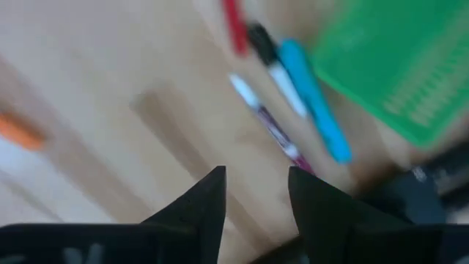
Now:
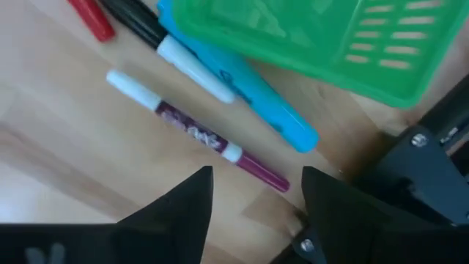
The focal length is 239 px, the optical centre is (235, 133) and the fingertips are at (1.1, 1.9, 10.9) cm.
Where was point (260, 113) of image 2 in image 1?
[319, 128]
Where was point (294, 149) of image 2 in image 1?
[333, 159]
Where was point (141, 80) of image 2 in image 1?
[251, 87]
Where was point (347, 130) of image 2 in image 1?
[371, 156]
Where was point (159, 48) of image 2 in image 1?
[272, 70]
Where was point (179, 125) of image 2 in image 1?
[267, 122]
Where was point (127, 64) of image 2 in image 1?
[246, 73]
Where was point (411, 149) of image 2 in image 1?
[412, 180]
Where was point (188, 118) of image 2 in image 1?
[273, 119]
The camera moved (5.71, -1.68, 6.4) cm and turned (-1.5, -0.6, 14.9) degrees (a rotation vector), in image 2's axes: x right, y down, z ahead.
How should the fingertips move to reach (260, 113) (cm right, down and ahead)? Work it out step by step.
In image 1: (319, 128)
Lens distortion: small
Without the rotation = (319, 128) rotated by (1.5, 0.6, -14.9) degrees = (317, 100)
Disparity in x = 317 − 260 = 57 px
Pixels from centre = 317 − 235 = 82 px
Depth = (focal length × move right − pixels from centre × move ahead) ÷ disparity = (239 × 5.71 − 82 × 6.4) ÷ 57 = (1364.69 − 524.8) ÷ 57 = 839.89 ÷ 57 = 14.7 cm
Right of the camera = (x − centre x) × depth ÷ focal length = (260 − 235) × 14.7 ÷ 239 = 1.5 cm
Down from the camera = (y − centre y) × depth ÷ focal length = (113 − 133) × 14.7 ÷ 239 = -1.2 cm
From the fingertips = (right, down, depth) − fingertips = (1.5, -1.2, 14.7) − (1.1, 1.9, 10.9) = (0.4, -3.1, 3.8) cm
Between the fingers? no
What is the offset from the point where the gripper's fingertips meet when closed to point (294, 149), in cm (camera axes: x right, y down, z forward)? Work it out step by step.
In image 1: (333, 159)
Lens distortion: small
Without the rotation = (333, 159) rotated by (1.5, 0.6, -14.9) degrees = (338, 126)
Disparity in x = 338 − 294 = 44 px
Pixels from centre = 338 − 235 = 103 px
Depth = (focal length × move right − pixels from centre × move ahead) ÷ disparity = (239 × 5.71 − 103 × 6.4) ÷ 44 = (1364.69 − 659.2) ÷ 44 = 705.49 ÷ 44 = 16.0 cm
Right of the camera = (x − centre x) × depth ÷ focal length = (294 − 235) × 16.0 ÷ 239 = 3.9 cm
Down from the camera = (y − centre y) × depth ÷ focal length = (149 − 133) × 16.0 ÷ 239 = 1.1 cm
From the fingertips = (right, down, depth) − fingertips = (3.9, 1.1, 16.0) − (1.1, 1.9, 10.9) = (2.8, -0.8, 5.1) cm
Between the fingers? no
